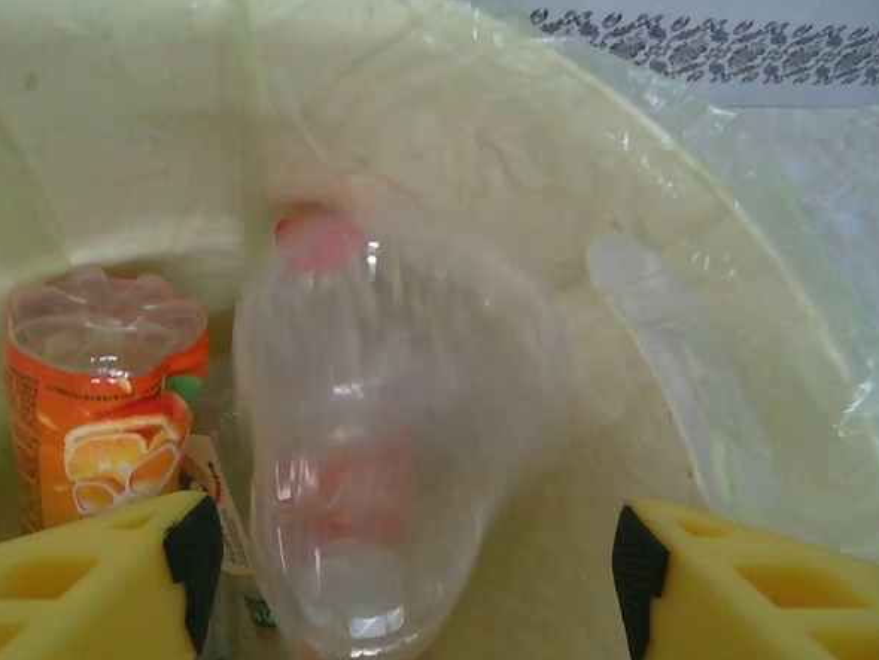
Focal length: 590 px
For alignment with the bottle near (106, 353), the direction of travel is left.
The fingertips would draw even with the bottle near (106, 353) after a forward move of 9 centimeters.
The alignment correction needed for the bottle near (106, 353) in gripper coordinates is 10 centimeters left and 2 centimeters down.
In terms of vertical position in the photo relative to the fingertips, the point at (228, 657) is further down.
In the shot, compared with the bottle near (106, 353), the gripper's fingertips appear lower.
